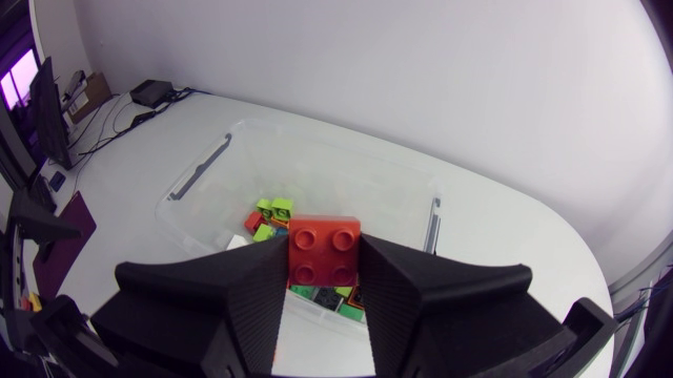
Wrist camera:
[INFO] line length the open container near column 317, row 169 to the held red brick near column 327, row 252: 23 centimeters
[INFO] real distance the point at column 153, row 182 to the point at column 422, row 197: 57 centimeters
[INFO] distance the point at column 504, row 54 to the point at column 265, row 43: 54 centimeters
[INFO] measured depth of the held red brick near column 327, row 252: 10 centimeters
[INFO] camera depth of the point at column 504, row 54: 30 centimeters
